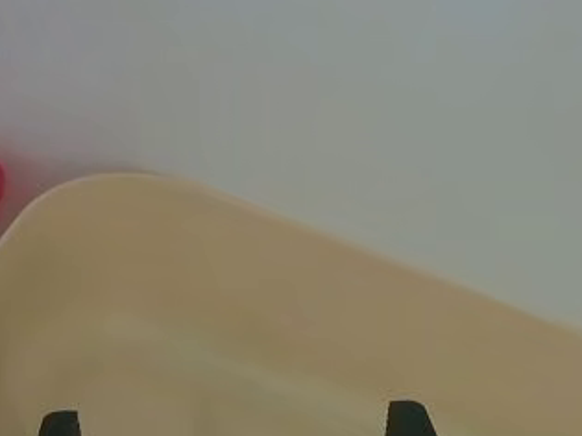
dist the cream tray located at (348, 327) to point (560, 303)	81 millimeters.
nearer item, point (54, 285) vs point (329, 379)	Point (54, 285).
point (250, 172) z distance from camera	274 millimeters.
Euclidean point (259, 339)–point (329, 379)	37 millimeters.
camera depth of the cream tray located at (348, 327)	298 millimeters.
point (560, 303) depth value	289 millimeters.
